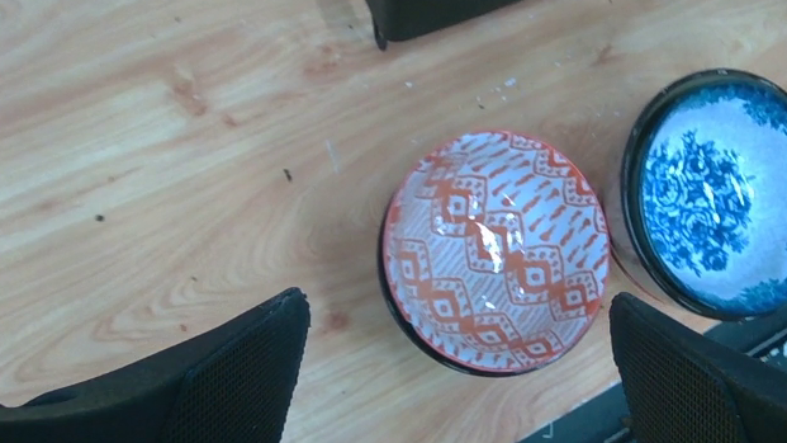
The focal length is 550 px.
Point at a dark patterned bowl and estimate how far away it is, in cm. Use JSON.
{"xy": [724, 189], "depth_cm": 32.4}
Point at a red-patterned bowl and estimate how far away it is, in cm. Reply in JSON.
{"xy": [496, 250], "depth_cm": 31.3}
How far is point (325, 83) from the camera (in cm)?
35.7
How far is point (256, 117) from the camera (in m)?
0.346
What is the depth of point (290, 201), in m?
0.340
